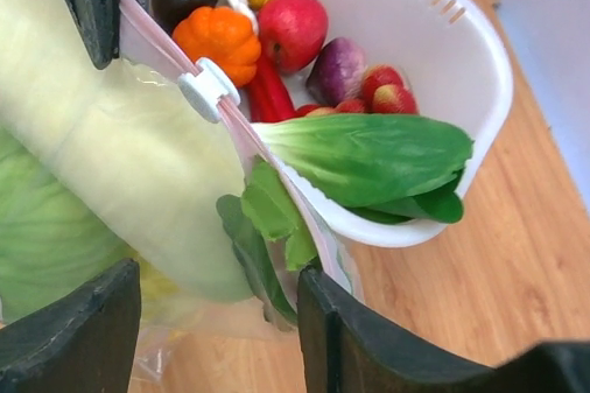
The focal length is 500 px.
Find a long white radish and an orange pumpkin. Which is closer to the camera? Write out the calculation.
Long white radish: pixel (106, 123), depth: about 16.6 cm
Orange pumpkin: pixel (212, 34), depth: about 43.6 cm
Comparison: 16.6 < 43.6
Closer to the camera: long white radish
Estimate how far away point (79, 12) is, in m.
0.143
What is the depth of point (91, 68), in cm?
16.6
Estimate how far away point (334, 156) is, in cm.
36.5
